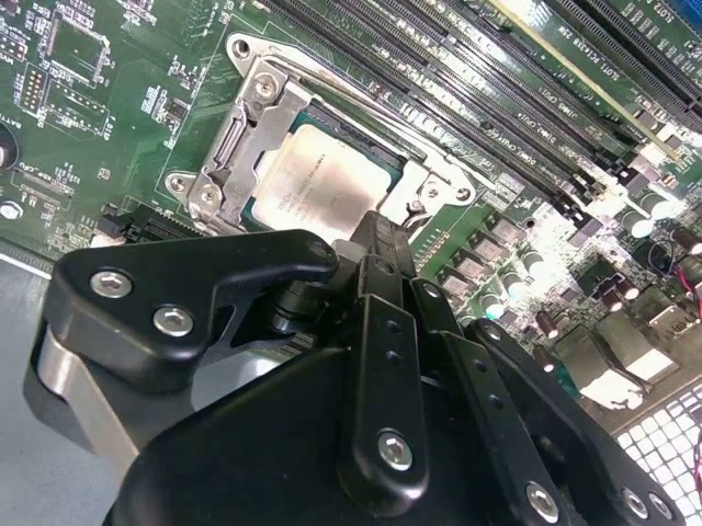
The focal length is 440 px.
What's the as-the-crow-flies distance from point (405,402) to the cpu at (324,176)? about 10.3 centimetres
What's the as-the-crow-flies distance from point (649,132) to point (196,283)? about 16.4 centimetres
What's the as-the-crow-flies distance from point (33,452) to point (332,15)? about 30.1 centimetres
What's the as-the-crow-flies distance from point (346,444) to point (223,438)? about 1.8 centimetres
